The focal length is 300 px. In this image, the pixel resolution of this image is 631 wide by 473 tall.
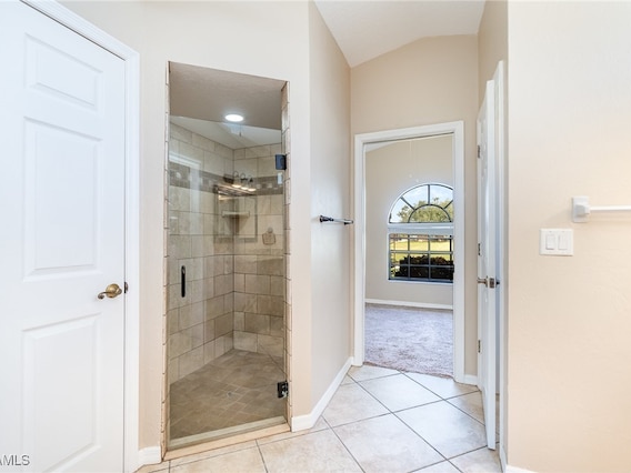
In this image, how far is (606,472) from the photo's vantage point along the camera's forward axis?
1415 mm

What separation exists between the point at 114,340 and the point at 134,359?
0.51ft

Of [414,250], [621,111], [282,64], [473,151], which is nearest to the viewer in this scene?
[621,111]

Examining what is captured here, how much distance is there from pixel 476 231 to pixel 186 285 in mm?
2472

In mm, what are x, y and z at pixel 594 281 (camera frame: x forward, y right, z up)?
(1412, 1266, -204)

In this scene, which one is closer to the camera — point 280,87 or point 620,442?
point 620,442

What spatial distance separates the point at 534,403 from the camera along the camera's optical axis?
1483 millimetres

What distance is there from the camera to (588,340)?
1.42 m

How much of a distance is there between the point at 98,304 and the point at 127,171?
0.67m

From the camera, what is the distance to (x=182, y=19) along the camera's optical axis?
1667 mm

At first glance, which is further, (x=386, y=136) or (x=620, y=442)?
(x=386, y=136)

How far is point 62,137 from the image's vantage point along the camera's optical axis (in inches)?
49.9

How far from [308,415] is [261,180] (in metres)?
2.04

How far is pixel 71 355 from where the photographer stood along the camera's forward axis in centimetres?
131

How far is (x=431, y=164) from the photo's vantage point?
532 centimetres

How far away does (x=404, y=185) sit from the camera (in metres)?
5.56

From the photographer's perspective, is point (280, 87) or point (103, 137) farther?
point (280, 87)

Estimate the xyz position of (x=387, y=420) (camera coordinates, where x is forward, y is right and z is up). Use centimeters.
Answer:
(202, 47, -121)

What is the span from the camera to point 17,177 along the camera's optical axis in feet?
3.70

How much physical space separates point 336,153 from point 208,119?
3.51 feet

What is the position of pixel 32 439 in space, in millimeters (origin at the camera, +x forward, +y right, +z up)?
(1183, -1130, -810)

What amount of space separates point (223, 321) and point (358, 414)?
1589 millimetres

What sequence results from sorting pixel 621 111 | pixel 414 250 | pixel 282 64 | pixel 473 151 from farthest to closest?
1. pixel 414 250
2. pixel 473 151
3. pixel 282 64
4. pixel 621 111
